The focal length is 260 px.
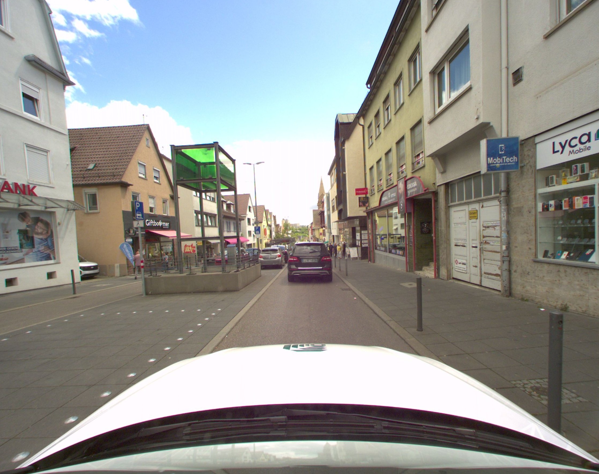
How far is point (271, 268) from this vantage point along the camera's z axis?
1807 centimetres

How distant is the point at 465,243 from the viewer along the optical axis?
778cm

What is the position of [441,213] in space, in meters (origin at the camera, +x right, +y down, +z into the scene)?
(4.77, -0.77, 8.73)

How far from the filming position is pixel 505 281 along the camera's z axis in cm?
590

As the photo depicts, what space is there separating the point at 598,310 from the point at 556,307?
662 mm

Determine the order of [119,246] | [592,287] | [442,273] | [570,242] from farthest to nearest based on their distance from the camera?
[119,246], [442,273], [570,242], [592,287]

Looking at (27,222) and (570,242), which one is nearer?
(570,242)

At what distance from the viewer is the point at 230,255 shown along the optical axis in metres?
13.8

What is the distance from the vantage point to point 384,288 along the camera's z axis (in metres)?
8.17

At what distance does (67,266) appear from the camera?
13.6m

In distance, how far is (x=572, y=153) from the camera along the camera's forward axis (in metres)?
4.52

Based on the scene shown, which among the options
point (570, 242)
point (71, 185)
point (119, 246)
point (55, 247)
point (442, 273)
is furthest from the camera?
point (119, 246)

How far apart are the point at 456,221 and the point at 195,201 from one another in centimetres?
2799

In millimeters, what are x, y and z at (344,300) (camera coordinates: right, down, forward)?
(1251, 1729, 7093)

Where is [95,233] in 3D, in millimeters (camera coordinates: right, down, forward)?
(-13970, -202, 17996)

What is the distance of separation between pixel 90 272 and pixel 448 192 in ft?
65.1

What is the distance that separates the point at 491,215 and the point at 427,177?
340cm

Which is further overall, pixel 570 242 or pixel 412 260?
pixel 412 260

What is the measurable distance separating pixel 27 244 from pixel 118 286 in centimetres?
419

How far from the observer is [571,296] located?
453cm

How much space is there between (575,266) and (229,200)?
151 feet

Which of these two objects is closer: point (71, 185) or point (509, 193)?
point (509, 193)

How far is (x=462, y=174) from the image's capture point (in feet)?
24.6
